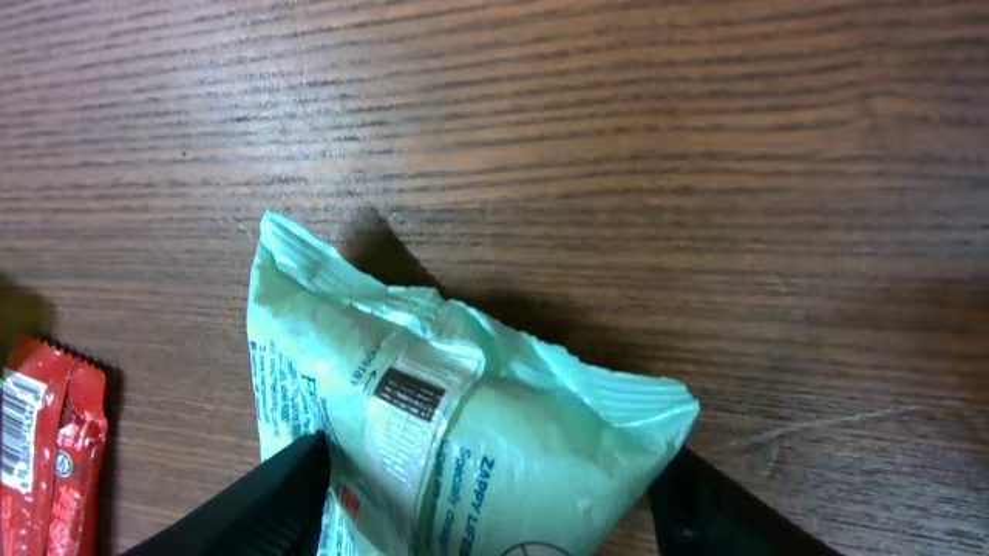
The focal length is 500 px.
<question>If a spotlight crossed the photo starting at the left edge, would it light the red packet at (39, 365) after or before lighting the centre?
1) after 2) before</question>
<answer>2</answer>
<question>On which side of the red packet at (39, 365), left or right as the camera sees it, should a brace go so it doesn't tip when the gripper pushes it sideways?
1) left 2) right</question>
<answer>1</answer>
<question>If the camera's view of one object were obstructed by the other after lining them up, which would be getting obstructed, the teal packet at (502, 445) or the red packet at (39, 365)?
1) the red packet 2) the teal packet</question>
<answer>1</answer>
